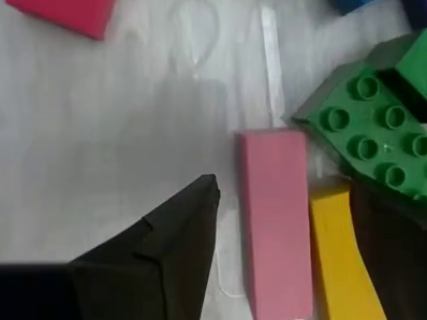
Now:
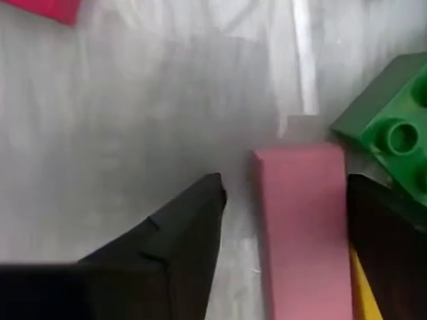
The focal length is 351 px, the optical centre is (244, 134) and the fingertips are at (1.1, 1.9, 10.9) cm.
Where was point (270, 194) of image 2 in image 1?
[250, 164]
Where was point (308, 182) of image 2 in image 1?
[277, 151]
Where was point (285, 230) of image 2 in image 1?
[262, 189]
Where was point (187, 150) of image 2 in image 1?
[188, 135]
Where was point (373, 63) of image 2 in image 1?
[322, 70]
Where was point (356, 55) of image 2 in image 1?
[309, 64]
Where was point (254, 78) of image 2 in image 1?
[236, 81]
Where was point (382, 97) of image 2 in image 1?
[326, 92]
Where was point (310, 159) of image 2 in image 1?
[279, 138]
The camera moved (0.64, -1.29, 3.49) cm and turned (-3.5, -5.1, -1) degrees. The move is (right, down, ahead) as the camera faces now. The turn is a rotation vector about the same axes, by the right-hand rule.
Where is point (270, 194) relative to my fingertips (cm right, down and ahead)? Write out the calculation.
Same point in image 1: (250, 164)
Lens distortion: small
With the camera's turn undone = (250, 164) rotated by (3.5, 5.1, 1) degrees = (281, 143)
Parallax in y = 143 - 194 = -51 px
Pixels from centre = 143 - 134 = 9 px
Depth = (focal length × move down - pixels from centre × move ahead) / parallax = (351 × (-1.29) - 9 × 3.49) / (-51) = (-452.79 - 31.41) / (-51) = -484.2 / (-51) = 9.5 cm
Right of the camera = (x - centre x) × depth / focal length = (270 - 244) × 9.5 / 351 = 0.7 cm
Down from the camera = (y - centre y) × depth / focal length = (194 - 134) × 9.5 / 351 = 1.6 cm
From the fingertips = (right, down, depth) - fingertips = (0.7, 1.6, 9.5) - (1.1, 1.9, 10.9) = (-0.4, -0.3, -1.4) cm
Between the fingers? yes
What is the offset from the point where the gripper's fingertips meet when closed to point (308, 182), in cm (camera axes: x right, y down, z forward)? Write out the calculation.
Same point in image 1: (277, 151)
Lens distortion: small
With the camera's turn undone = (277, 151) rotated by (3.5, 5.1, 1) degrees = (309, 130)
Parallax in y = 130 - 182 = -52 px
Pixels from centre = 130 - 134 = -4 px
Depth = (focal length × move down - pixels from centre × move ahead) / parallax = (351 × (-1.29) - (-4) × 3.49) / (-52) = (-452.79 - (-13.96)) / (-52) = -438.83 / (-52) = 8.4 cm
Right of the camera = (x - centre x) × depth / focal length = (308 - 244) × 8.4 / 351 = 1.5 cm
Down from the camera = (y - centre y) × depth / focal length = (182 - 134) × 8.4 / 351 = 1.1 cm
From the fingertips = (right, down, depth) - fingertips = (1.5, 1.1, 8.4) - (1.1, 1.9, 10.9) = (0.4, -0.8, -2.5) cm
Between the fingers? maybe
